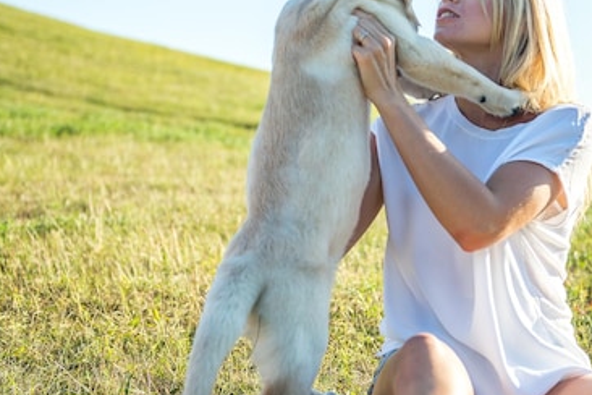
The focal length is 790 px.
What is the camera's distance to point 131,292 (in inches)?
192

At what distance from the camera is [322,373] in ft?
13.1

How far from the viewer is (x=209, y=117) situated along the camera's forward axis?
63.3 feet

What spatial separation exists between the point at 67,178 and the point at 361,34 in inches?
258

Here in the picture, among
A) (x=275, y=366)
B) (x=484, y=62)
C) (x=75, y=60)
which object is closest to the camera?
(x=275, y=366)

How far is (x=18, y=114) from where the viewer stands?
14401 millimetres

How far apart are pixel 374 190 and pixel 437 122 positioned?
0.41 metres

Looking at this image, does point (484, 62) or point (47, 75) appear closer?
point (484, 62)

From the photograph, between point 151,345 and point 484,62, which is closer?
point 484,62

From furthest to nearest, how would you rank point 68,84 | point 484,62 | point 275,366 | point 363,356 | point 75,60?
point 75,60, point 68,84, point 363,356, point 484,62, point 275,366

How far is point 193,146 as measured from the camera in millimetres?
13040

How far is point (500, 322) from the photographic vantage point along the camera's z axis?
2909mm

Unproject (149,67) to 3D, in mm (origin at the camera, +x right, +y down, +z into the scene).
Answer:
(-5155, -4618, 28560)

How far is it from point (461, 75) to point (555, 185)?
0.56m

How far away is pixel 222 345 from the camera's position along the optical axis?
8.22 ft

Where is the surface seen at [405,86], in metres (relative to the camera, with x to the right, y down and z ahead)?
(0.47, -0.48, 3.39)

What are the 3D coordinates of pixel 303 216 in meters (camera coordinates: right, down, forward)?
(0.03, 0.07, 2.78)

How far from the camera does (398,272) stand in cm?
321

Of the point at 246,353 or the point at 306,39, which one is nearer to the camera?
the point at 306,39

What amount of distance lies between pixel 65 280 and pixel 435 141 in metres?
2.98

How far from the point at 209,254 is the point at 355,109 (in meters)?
3.04

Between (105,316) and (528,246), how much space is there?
2.51 metres

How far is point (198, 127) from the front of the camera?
16563 mm
